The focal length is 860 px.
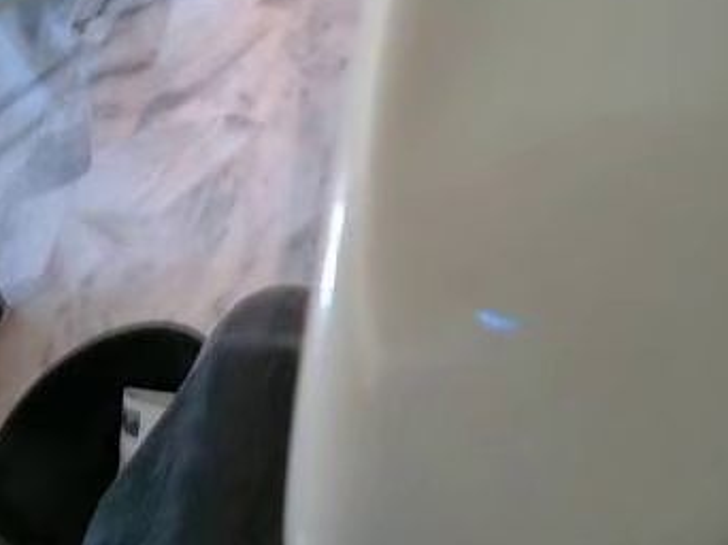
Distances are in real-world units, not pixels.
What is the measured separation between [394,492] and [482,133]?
30mm

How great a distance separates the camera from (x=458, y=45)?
0.071 metres

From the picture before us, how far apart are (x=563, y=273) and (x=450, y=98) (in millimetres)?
17

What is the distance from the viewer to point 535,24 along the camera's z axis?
0.228 feet

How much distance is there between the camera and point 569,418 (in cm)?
6.7

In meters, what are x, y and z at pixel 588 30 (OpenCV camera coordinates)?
(0.017, -0.018, 0.068)

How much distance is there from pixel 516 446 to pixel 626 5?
35 mm

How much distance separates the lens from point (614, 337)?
66 mm

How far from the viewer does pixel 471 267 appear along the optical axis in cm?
6.8

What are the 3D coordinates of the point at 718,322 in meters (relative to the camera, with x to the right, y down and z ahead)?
(0.026, 0.004, 0.064)

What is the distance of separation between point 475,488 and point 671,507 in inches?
0.58

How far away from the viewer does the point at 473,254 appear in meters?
0.068

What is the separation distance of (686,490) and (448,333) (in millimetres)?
21

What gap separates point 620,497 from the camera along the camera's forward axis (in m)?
0.065

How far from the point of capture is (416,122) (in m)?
0.071

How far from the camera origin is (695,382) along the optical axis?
0.064 meters

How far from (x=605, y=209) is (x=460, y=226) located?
11 millimetres

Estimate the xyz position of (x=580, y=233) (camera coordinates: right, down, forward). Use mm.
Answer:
(16, -3, 66)
